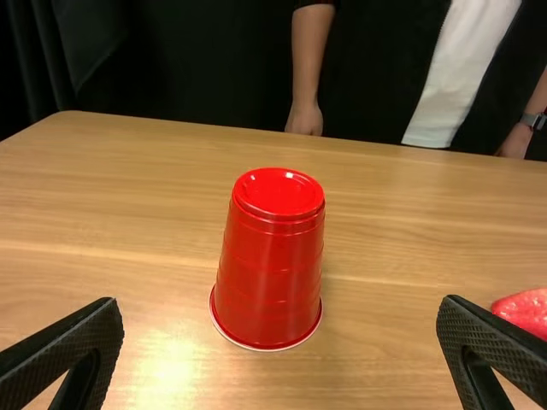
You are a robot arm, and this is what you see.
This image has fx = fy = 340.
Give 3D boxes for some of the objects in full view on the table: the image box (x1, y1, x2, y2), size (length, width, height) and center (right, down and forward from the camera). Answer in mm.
red plastic cup: [209, 168, 325, 351]; [71, 71, 112]; [-3, 45, 242] mm

